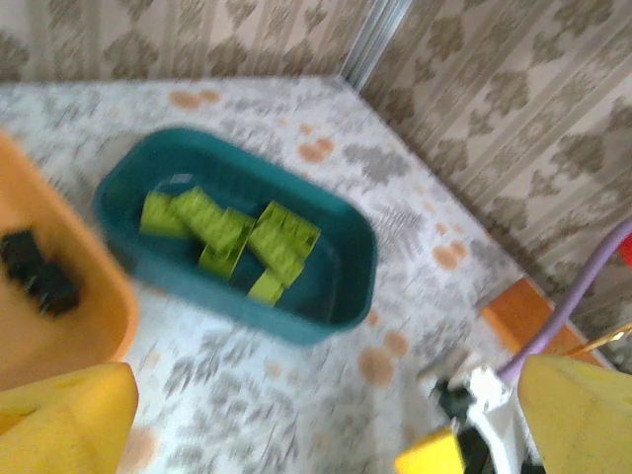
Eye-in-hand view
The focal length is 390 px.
With the gripper as reference, the lime green lego @ x=159, y=221 sits to the left.
Compared with the fingertips, the square lime brick @ x=301, y=232 sits off to the side by 0.9in left.
Along the tool axis, the square lime brick @ x=301, y=232 sits beyond the tool tip by 12.1in.
The remaining forward travel before the fingers are even with the lime green lego @ x=159, y=221 is 10.0in.
